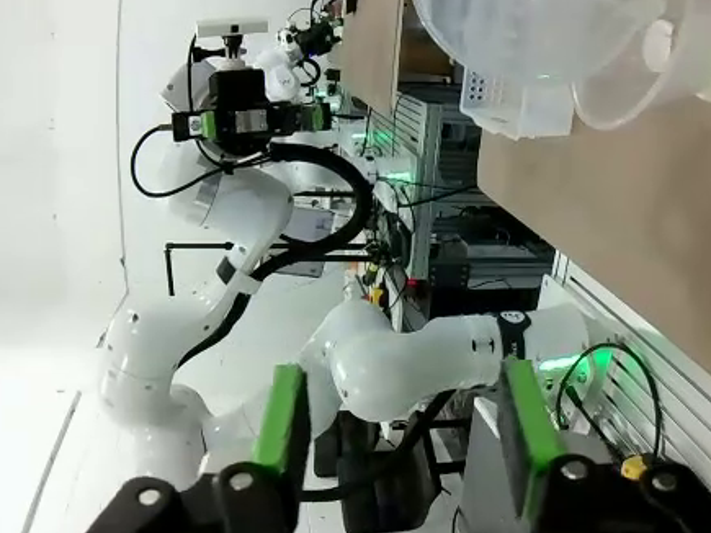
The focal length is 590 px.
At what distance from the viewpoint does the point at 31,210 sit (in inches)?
180.33

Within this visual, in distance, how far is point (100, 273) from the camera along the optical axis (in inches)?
194.08

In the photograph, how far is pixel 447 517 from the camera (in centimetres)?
274.9

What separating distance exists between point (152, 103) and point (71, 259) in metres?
1.56

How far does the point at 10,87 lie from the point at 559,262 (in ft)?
15.52

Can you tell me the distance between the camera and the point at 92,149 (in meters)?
4.51

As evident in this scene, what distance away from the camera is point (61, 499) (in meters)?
2.80

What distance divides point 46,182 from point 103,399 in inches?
175.71

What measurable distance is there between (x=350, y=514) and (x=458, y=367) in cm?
201.1

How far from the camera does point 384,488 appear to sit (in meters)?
2.66

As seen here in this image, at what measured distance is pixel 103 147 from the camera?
4.52 m

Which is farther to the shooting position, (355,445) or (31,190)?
(31,190)

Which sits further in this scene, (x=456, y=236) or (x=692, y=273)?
(x=456, y=236)

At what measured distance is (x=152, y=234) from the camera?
4870 mm

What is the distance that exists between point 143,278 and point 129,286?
15.1cm

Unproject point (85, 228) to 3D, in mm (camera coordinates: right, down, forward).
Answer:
(-2322, -310, 4744)

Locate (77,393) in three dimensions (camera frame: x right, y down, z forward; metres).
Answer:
(-1.908, 0.881, 3.717)

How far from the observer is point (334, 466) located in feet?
10.38

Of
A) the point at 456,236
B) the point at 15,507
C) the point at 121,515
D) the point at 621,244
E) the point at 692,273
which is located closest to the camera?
the point at 121,515

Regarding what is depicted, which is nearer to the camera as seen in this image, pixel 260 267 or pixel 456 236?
pixel 260 267

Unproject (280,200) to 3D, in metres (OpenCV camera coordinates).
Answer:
(-0.097, -0.085, 0.757)

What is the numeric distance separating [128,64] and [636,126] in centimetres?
455.0

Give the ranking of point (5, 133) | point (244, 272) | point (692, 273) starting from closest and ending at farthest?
point (692, 273) → point (244, 272) → point (5, 133)
